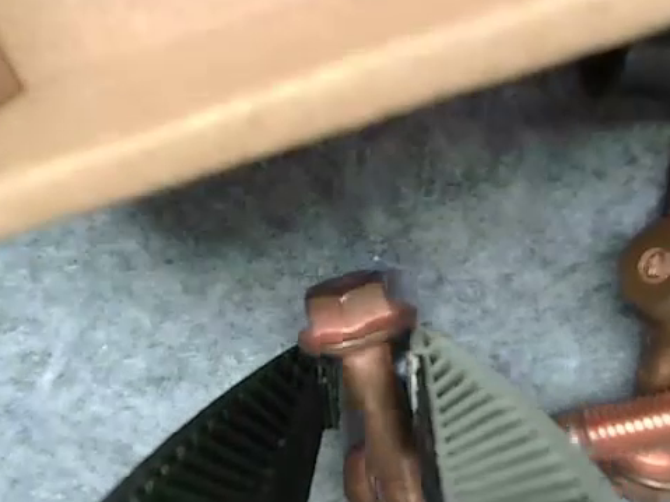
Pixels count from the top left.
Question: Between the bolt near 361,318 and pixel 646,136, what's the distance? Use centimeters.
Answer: approximately 5.4 cm

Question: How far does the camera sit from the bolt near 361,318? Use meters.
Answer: approximately 0.108 m

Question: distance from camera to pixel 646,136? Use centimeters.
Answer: approximately 9.6 cm

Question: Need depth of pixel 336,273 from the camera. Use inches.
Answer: approximately 4.5 in

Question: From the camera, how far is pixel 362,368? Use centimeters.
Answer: approximately 10.9 cm

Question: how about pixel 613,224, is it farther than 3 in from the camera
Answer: yes

